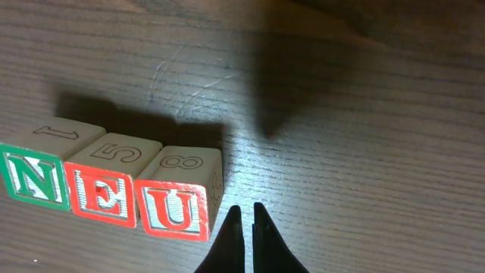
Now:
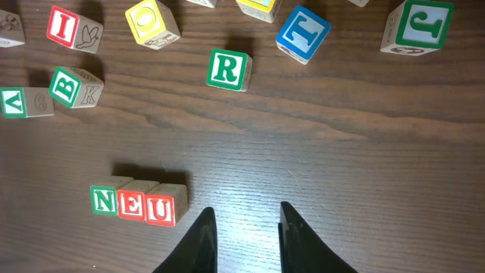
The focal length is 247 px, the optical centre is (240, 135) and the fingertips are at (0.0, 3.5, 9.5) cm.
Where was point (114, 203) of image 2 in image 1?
[60, 187]
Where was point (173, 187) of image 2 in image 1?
[196, 157]
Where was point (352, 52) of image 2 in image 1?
out of view
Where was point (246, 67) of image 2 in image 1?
out of view
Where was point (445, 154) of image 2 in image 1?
out of view
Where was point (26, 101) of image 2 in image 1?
out of view
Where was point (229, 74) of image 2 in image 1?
out of view
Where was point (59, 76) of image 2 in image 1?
out of view
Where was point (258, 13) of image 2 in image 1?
out of view
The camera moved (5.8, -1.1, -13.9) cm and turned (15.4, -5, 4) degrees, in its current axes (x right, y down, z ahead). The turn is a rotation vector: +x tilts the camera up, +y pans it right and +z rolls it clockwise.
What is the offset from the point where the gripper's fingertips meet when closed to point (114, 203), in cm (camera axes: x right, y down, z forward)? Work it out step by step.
Match in image 1: (60, 187)
Lens distortion: small
Corrected for the turn = (60, 187) rotated by (-15.4, 5, -4) degrees = (81, 270)
Parallax in y = 270 − 203 = 67 px
Pixels from centre = 270 − 135 = 135 px
Depth = (focal length × move down − pixels from centre × move ahead) / parallax = (247 × (-1.1) − 135 × (-13.9)) / 67 = (-271.7 − (-1876.5)) / 67 = 1604.8 / 67 = 24.0 cm
Right of the camera = (x − centre x) × depth / focal length = (114 − 240) × 24.0 / 247 = -12.2 cm
Down from the camera = (y − centre y) × depth / focal length = (203 − 135) × 24.0 / 247 = 6.6 cm
Offset = (right, down, depth) − fingertips = (-12.2, 6.6, 24.0) − (0.0, 3.5, 9.5) = (-12.2, 3.1, 14.5) cm
Between the fingers? no
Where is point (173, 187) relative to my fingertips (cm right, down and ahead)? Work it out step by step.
Match in image 1: (196, 157)
Lens distortion: small
Corrected for the turn = (196, 157) rotated by (-15.4, 5, -4) degrees = (220, 229)
Parallax in x = 220 − 173 = 47 px
Pixels from centre = 220 − 240 = -20 px
Depth = (focal length × move right − pixels from centre × move ahead) / parallax = (247 × 5.8 − (-20) × (-13.9)) / 47 = (1432.6 − 278) / 47 = 1154.6 / 47 = 24.6 cm
Right of the camera = (x − centre x) × depth / focal length = (173 − 240) × 24.6 / 247 = -6.7 cm
Down from the camera = (y − centre y) × depth / focal length = (187 − 135) × 24.6 / 247 = 5.2 cm
Offset = (right, down, depth) − fingertips = (-6.7, 5.2, 24.6) − (0.0, 3.5, 9.5) = (-6.7, 1.7, 15.1) cm
Between the fingers? no
